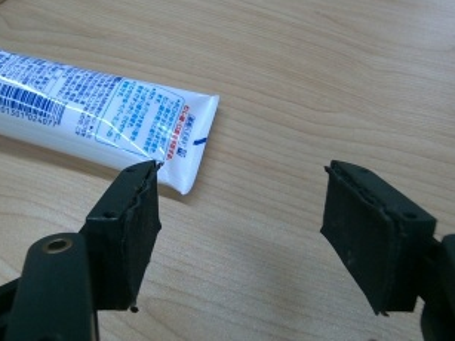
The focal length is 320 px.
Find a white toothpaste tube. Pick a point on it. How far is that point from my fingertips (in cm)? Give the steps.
Where the fingertips would meet: pixel (239, 181), depth ≈ 11.2 cm
White toothpaste tube: pixel (119, 122), depth ≈ 14.5 cm
Ahead = object depth − fingertip depth = 14.5 − 11.2 = 3.3 cm
Right of the fingertips ≈ -5.2 cm
Down from the fingertips ≈ -2.5 cm
Total distance = √(ahead² + right² + down²) = √(3.3² + (-5.2)² + (-2.5)²) = 6.6 cm
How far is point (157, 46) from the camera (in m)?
0.212
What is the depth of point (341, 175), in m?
0.093
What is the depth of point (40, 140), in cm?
14.7
